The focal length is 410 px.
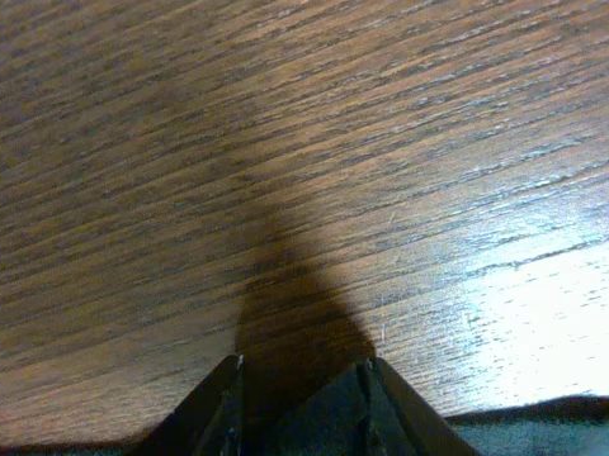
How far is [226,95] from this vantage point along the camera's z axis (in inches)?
3.10

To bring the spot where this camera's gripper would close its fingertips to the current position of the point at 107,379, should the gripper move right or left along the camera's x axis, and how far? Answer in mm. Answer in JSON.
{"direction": "left", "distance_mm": 48}

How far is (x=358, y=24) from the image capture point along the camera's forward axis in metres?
0.074

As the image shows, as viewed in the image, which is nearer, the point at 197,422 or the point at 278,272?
the point at 197,422

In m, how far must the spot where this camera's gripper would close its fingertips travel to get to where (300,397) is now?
0.008

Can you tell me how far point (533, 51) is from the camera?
7.5cm

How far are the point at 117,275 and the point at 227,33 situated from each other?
0.057m

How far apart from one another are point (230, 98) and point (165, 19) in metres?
0.018

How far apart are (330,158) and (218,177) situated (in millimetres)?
23

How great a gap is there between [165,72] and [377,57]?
40 millimetres

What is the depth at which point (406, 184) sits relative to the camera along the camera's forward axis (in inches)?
3.28

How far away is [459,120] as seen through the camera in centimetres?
7.9

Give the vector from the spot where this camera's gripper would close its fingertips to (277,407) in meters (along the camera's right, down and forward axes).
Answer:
(-0.006, 0.009, 0.005)

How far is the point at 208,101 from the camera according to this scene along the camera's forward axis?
0.260 feet

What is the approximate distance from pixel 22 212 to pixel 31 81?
0.091ft

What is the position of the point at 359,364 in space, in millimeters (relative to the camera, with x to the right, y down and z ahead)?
(13, 32, 97)

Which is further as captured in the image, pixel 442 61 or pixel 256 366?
pixel 256 366

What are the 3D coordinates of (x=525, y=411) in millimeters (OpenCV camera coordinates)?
(54, 44, 99)

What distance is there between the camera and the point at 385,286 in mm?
90

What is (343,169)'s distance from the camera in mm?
83

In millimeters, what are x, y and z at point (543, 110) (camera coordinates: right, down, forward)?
(46, -22, 78)

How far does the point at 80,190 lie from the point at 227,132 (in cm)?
3.4

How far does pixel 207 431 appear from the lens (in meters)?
0.065
